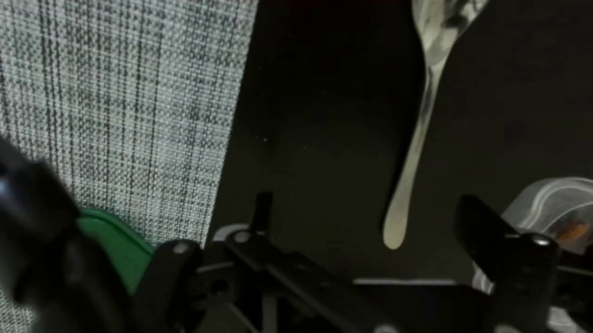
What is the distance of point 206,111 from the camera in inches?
6.51

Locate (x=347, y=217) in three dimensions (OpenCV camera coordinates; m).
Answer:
(0.029, 0.029, 0.203)

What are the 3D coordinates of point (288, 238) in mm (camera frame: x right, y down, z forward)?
(-6, 44, 210)

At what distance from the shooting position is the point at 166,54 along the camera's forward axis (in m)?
0.151

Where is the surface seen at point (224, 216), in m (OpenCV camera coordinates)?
(-0.043, 0.029, 0.200)

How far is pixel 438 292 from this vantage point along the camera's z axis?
3.66 inches

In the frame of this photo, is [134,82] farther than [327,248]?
No

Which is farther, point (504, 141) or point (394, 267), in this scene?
point (394, 267)

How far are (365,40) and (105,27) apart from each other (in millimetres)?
112

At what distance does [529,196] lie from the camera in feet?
0.583

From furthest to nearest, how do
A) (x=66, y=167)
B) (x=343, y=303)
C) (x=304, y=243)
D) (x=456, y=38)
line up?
1. (x=304, y=243)
2. (x=66, y=167)
3. (x=456, y=38)
4. (x=343, y=303)

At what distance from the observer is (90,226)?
0.192m

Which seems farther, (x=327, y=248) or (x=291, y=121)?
(x=327, y=248)

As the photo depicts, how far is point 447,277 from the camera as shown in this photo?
233 millimetres

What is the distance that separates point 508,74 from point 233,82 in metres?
0.130

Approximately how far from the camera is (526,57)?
0.158 metres

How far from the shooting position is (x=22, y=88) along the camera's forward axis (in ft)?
0.515

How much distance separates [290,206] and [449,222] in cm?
9.8

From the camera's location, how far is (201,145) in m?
0.175

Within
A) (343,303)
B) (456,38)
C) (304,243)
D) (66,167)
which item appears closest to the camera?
(343,303)

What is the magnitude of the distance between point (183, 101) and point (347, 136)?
8.3 centimetres

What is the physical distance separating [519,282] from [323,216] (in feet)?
0.401

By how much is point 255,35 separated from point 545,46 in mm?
132
